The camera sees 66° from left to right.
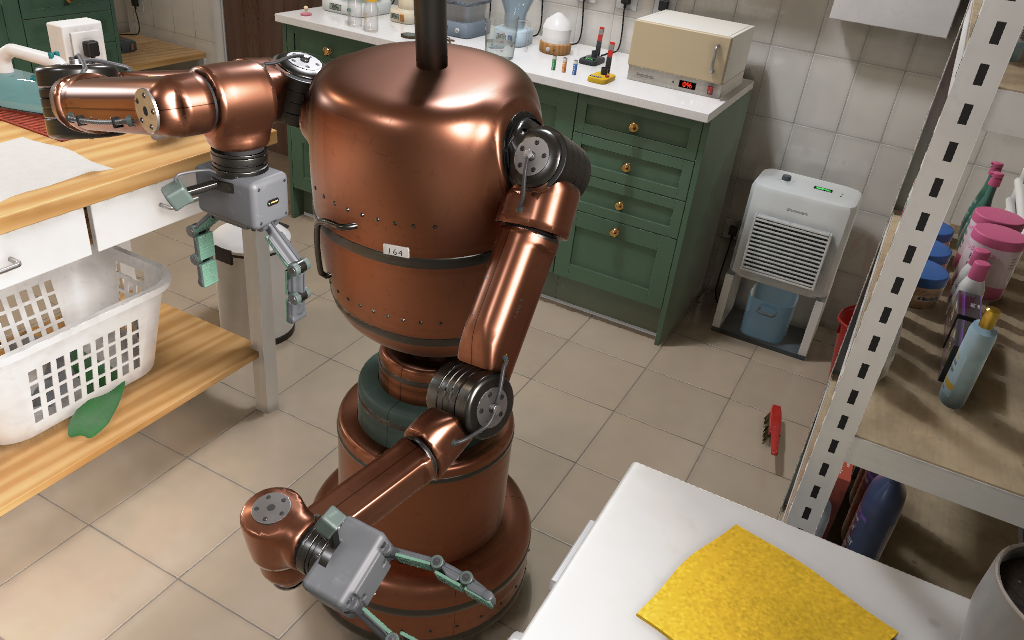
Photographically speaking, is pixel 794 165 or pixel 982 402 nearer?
pixel 982 402

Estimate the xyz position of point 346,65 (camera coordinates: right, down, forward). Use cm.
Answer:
(-26.8, -41.2, 127.7)

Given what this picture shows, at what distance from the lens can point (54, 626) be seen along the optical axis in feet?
5.53

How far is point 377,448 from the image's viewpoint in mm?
1576

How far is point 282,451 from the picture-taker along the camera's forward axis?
2.23 m

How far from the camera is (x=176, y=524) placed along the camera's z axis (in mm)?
1962

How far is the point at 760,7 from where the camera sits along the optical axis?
280.2cm

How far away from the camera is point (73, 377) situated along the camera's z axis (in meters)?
1.88

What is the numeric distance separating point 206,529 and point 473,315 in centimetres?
117.5

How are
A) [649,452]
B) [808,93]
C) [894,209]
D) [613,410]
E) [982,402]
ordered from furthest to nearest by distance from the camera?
1. [808,93]
2. [613,410]
3. [649,452]
4. [894,209]
5. [982,402]

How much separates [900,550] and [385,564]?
970mm

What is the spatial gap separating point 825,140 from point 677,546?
2.38m

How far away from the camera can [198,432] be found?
2.26 metres

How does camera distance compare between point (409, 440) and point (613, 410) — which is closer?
point (409, 440)

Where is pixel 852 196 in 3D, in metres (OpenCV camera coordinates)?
(1.179, -0.428, 2.730)

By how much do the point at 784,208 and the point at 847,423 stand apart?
6.317ft

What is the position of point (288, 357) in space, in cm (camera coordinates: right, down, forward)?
(-74.4, 12.5, 262.4)

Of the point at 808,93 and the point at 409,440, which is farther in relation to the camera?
the point at 808,93

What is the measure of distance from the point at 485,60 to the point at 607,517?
780mm

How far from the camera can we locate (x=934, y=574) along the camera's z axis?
1.36 meters

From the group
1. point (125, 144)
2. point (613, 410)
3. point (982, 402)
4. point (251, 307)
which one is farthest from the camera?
point (613, 410)

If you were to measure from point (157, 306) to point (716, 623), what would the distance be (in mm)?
1697

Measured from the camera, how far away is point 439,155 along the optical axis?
116.6cm
